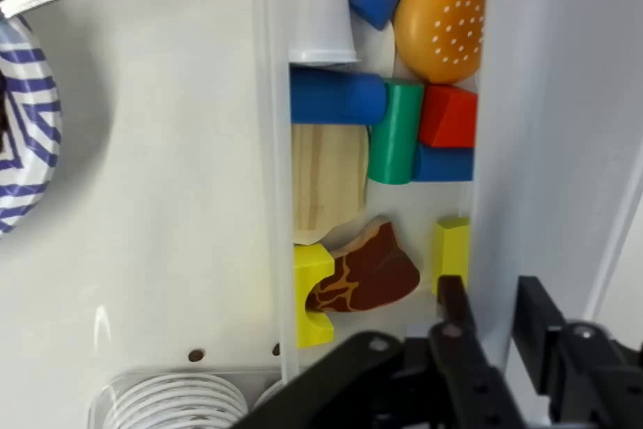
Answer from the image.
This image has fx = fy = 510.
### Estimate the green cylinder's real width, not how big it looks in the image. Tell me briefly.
Something like 27 mm.

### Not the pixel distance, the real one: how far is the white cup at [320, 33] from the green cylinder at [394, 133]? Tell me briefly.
Approximately 69 mm.

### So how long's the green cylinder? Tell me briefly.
About 63 mm.

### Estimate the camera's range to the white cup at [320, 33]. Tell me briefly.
263 mm or so.

